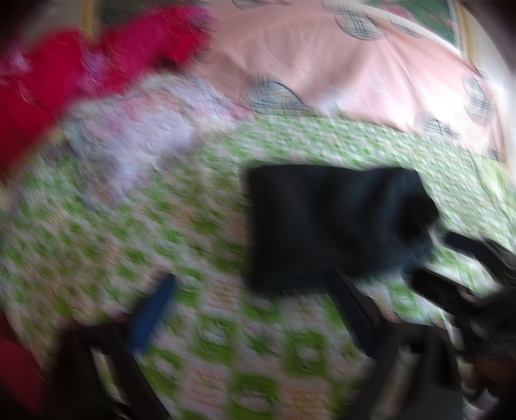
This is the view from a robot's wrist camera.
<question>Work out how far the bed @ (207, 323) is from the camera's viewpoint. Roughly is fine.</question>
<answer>~6 in</answer>
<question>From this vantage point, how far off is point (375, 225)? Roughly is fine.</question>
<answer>~7 in</answer>
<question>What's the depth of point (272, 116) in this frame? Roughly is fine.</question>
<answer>~20 in</answer>
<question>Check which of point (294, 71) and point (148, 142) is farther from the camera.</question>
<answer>point (294, 71)</answer>
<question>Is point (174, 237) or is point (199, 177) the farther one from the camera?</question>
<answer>point (199, 177)</answer>
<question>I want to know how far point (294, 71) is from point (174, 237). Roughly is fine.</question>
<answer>~20 in</answer>
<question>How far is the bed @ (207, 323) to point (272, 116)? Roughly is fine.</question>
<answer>~20 in</answer>
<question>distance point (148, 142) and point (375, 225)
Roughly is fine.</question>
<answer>~15 in</answer>
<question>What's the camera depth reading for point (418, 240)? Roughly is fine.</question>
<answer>~6 in</answer>
